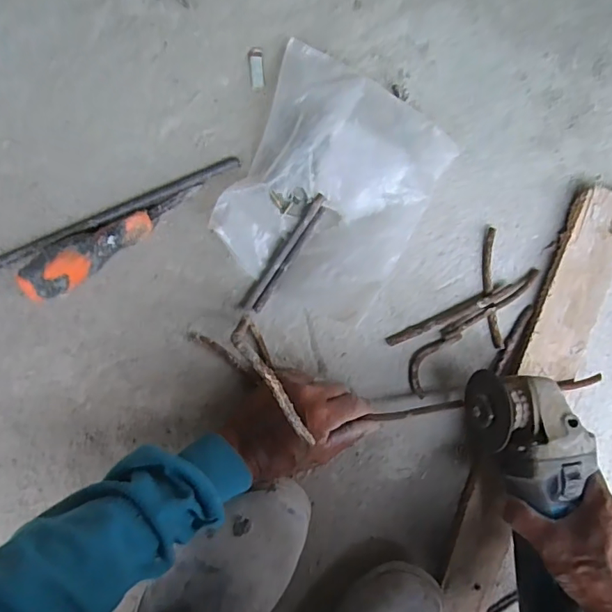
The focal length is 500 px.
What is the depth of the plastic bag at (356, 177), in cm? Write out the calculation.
Endpoints: (393, 95), (280, 296)
Physical size ≈ 20.2 cm
Size in the image = √((393 − 280)² + (296 − 95)²) = 231 px
Depth = focal length × physical size / size in the image = 500 × 20.2 / 231 = 43.7 cm
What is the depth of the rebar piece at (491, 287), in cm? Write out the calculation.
Endpoints: (487, 227), (494, 348)
Physical size ≈ 11.7 cm
Size in the image = √((494 − 487)² + (348 − 227)²) = 121 px
Depth = focal length × physical size / size in the image = 500 × 11.7 / 121 = 48.3 cm
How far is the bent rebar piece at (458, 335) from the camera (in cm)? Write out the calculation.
Endpoints: (535, 268), (413, 393)
Physical size ≈ 16.6 cm
Size in the image = √((535 − 413)² + (393 − 268)²) = 175 px
Depth = focal length × physical size / size in the image = 500 × 16.6 / 175 = 47.4 cm
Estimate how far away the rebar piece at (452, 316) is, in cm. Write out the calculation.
Endpoints: (388, 344), (507, 287)
Physical size ≈ 12.6 cm
Size in the image = √((507 − 388)² + (344 − 287)²) = 132 px
Depth = focal length × physical size / size in the image = 500 × 12.6 / 132 = 47.7 cm
